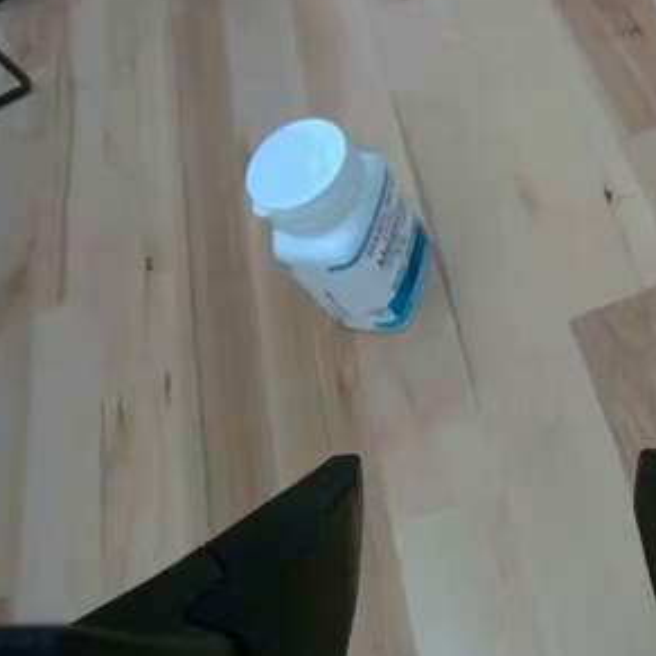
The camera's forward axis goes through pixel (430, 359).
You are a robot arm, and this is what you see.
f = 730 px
The camera defines the axes x right, y down, z forward. What's the position of the labelled bottle relative to it in millimetres?
=> -29, -43, 260
